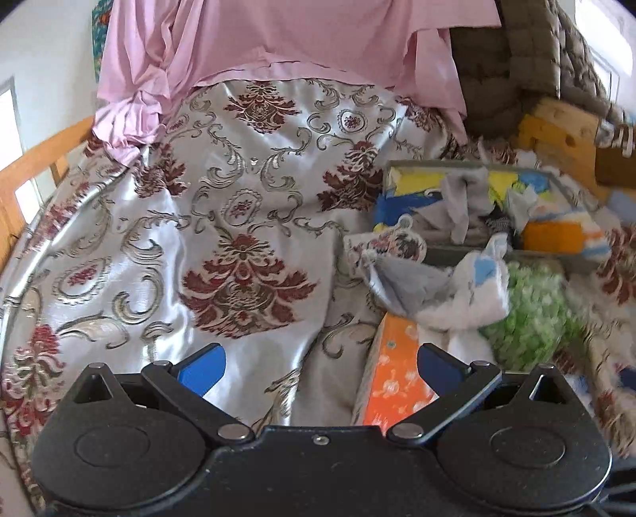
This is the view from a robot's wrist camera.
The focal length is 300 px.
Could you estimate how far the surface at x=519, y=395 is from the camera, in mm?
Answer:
Somewhere near 67 mm.
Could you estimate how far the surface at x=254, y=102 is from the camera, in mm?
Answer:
Somewhere near 553 mm.
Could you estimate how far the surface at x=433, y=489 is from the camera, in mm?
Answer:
Somewhere near 41 mm.
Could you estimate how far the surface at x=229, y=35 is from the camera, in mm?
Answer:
Somewhere near 651 mm.
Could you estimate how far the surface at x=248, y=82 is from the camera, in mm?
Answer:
Somewhere near 572 mm.
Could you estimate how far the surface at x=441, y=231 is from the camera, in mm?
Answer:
Somewhere near 360 mm.
